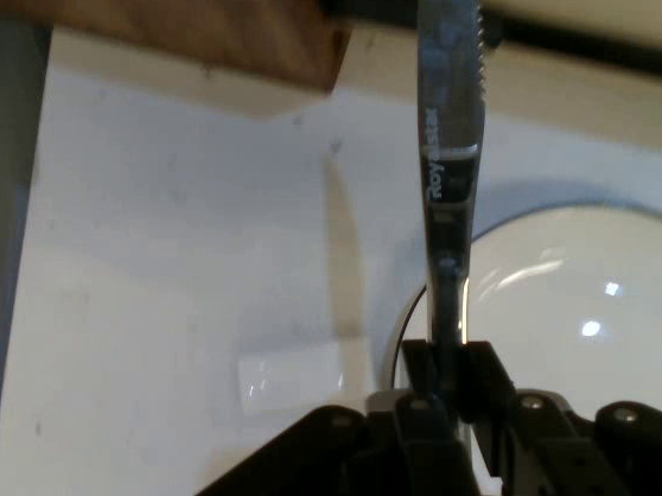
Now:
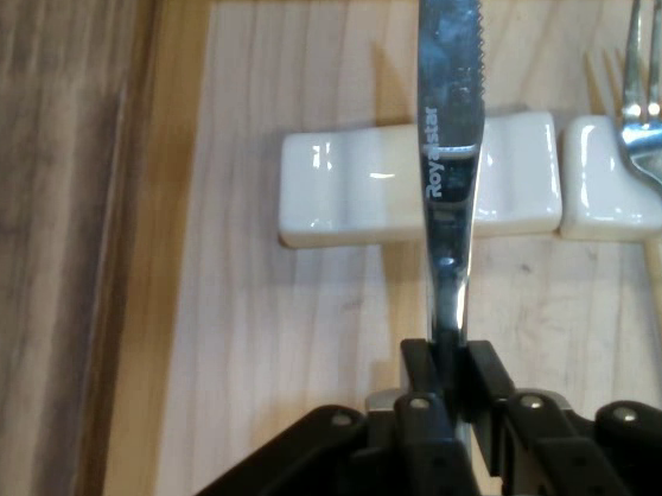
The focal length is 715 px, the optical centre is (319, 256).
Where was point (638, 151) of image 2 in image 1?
out of view
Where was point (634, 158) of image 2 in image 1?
out of view
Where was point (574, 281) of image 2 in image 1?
out of view
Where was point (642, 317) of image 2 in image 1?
out of view
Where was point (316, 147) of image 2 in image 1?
out of view
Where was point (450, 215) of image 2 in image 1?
moved
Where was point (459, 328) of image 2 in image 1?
moved
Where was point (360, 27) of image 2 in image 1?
out of view
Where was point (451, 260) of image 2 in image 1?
moved
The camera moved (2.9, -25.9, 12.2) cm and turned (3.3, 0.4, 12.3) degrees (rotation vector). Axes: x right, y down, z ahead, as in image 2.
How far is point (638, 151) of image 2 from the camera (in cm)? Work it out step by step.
Same point in image 1: out of view, so can't triangulate
Depth: about 24.9 cm
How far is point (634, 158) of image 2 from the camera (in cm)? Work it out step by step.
Same point in image 1: out of view, so can't triangulate
Depth: about 25.0 cm
